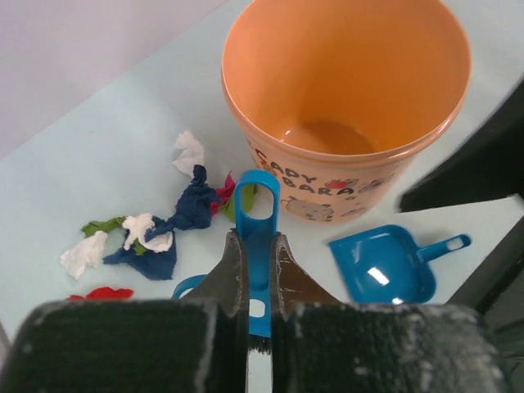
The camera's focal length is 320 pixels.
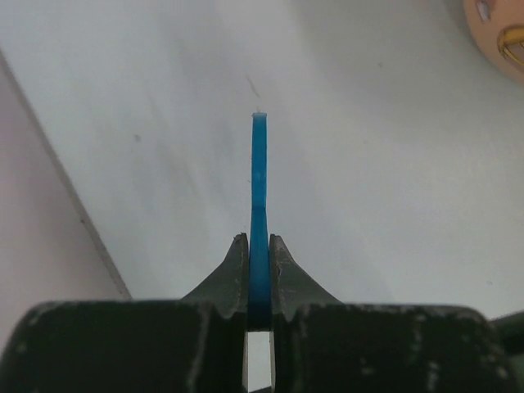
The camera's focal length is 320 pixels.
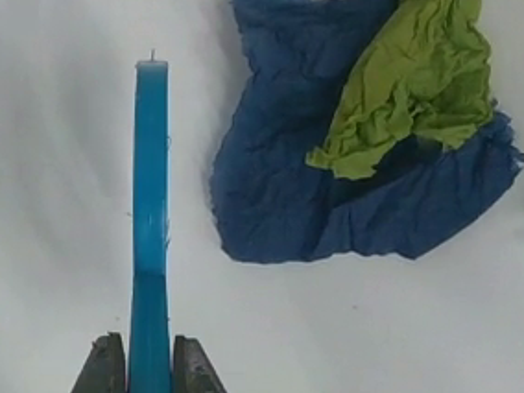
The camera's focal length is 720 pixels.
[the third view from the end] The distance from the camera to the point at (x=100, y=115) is 61 centimeters.
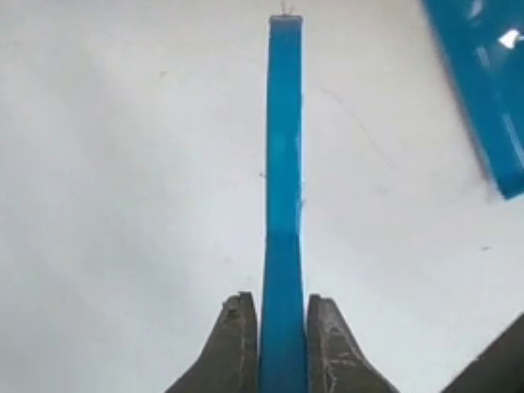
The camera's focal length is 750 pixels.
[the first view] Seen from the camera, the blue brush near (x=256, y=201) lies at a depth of 52 centimeters.
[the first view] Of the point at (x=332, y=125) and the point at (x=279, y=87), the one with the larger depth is the point at (x=332, y=125).
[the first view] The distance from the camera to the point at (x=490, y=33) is 61 centimeters.
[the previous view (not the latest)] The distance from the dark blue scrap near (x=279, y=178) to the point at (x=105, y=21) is 9 centimeters.
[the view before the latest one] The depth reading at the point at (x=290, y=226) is 28 centimeters.
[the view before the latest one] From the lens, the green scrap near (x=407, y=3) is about 25 centimeters away.
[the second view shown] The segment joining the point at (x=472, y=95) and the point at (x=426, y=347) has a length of 32 centimeters.
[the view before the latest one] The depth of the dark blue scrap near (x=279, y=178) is 27 centimeters.
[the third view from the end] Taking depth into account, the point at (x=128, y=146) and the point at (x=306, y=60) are 21 centimeters apart.
